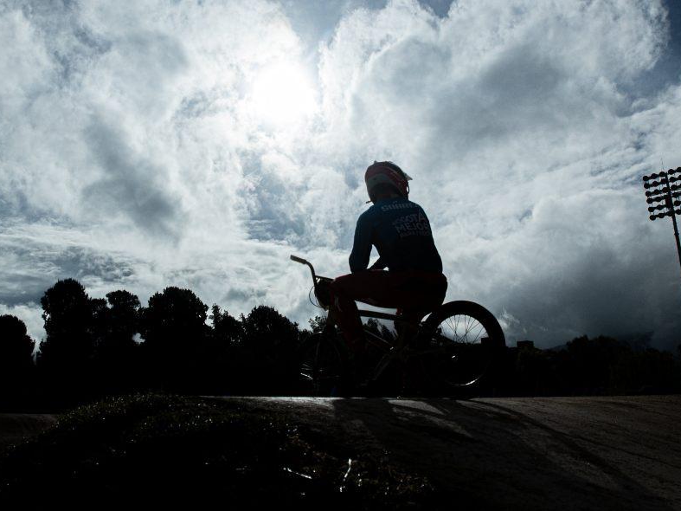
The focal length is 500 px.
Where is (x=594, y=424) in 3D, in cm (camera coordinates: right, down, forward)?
(241, 161, 498)

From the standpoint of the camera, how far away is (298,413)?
12.7ft

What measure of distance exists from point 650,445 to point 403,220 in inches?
130

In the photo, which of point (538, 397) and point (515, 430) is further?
point (538, 397)

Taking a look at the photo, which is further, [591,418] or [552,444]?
[591,418]

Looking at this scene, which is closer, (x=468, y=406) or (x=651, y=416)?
(x=468, y=406)

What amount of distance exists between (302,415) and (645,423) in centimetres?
399

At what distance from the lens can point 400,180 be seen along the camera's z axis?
7.18m

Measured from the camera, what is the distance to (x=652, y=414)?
6403 millimetres

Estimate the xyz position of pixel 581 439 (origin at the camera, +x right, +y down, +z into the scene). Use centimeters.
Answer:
(196, 151, 427)

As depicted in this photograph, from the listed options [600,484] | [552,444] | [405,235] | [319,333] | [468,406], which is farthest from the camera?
[319,333]

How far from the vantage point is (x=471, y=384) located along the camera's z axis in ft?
20.0

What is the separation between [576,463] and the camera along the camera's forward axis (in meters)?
3.57

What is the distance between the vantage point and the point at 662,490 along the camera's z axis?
10.8ft

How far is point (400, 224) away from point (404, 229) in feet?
0.26

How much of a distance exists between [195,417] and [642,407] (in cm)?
614

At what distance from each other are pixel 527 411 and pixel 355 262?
8.59 feet

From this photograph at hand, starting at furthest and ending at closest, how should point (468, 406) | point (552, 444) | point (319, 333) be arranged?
point (319, 333) > point (468, 406) > point (552, 444)

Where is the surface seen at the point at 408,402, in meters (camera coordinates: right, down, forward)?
(0.66, 1.42, 4.91)

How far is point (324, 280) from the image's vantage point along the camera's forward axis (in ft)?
23.6

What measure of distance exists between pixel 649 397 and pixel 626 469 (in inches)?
251

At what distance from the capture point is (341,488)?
2.67 metres

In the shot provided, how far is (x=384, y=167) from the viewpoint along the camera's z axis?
7.20 metres
